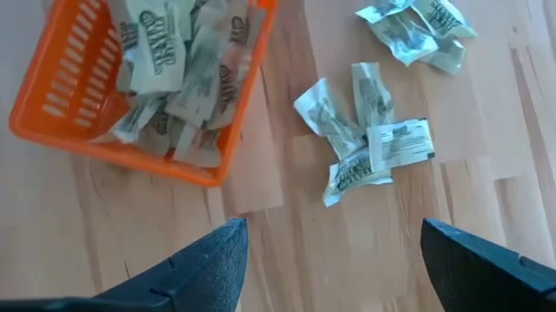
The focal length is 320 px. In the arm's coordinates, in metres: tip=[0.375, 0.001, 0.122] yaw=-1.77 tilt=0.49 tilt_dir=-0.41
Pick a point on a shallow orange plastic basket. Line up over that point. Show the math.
Shallow orange plastic basket: pixel (71, 105)
Spot straight below the gripper: (303, 221)
Offset right in the picture ≈ -0.147 m
Offset up in the picture ≈ 0.070 m
Picture right, in the arm's axes = (cos(yaw), sin(yaw)) = (cos(-1.77), sin(-1.77)) = (-0.198, -0.980)
Picture up, in the arm's axes = (-sin(yaw), cos(yaw)) = (0.980, -0.198)
Move = offset right · picture right + offset up · picture up = -0.147 · (-0.198, -0.980) + 0.070 · (0.980, -0.198) = (0.098, 0.130) m
New position = tip + move = (0.375, 0.001) + (0.098, 0.130) = (0.473, 0.131) m
Length of the move = √(0.098² + 0.130²) = 0.163 m
Lined up before the move (within 0.02 m)? 0.163 ≥ 0.02, so no
